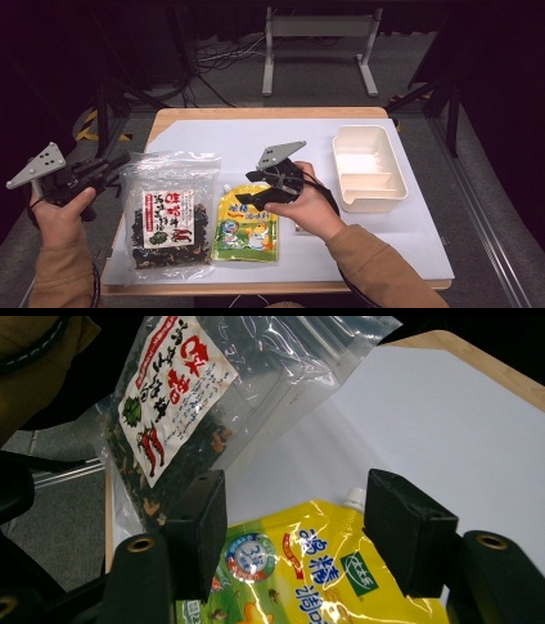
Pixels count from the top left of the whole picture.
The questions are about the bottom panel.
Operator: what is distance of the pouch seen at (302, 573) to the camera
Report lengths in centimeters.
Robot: 23 centimetres
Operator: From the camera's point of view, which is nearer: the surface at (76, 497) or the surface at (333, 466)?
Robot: The surface at (333, 466)
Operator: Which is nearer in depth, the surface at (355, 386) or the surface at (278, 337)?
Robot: The surface at (278, 337)
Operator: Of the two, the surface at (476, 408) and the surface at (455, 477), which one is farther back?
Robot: The surface at (476, 408)
